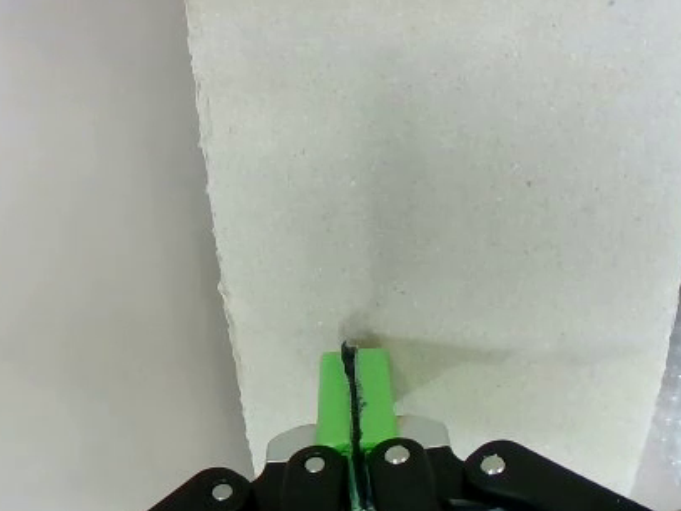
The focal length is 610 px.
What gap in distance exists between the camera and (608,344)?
14.3cm

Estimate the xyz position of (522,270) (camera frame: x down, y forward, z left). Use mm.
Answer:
(4, 138, -43)

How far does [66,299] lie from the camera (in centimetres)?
25.4

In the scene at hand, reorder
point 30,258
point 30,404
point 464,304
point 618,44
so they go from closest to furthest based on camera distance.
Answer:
point 618,44 → point 464,304 → point 30,258 → point 30,404

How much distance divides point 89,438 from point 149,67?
191 millimetres

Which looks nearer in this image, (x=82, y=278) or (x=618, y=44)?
(x=618, y=44)

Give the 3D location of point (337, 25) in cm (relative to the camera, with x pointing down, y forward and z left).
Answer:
(-4.8, 12.1, 0.0)

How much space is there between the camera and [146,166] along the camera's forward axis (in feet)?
0.749

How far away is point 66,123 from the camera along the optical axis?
0.222 m

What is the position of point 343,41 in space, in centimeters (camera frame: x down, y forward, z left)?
(-4.5, 12.2, -0.1)

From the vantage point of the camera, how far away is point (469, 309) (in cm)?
14.2

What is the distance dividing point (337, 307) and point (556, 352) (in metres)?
0.056

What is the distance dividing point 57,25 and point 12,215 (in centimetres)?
8.6

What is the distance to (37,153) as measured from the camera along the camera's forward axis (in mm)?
227

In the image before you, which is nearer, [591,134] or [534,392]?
[591,134]

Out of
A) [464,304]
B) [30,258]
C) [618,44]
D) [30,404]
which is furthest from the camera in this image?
[30,404]

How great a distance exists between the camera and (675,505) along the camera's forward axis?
296 millimetres

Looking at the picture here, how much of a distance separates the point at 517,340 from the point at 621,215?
0.039 metres

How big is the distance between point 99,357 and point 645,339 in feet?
0.747

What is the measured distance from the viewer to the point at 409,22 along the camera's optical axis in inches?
4.71

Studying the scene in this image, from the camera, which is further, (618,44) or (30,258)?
(30,258)

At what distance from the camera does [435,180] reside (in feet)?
0.432

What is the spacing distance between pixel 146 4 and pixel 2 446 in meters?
0.253
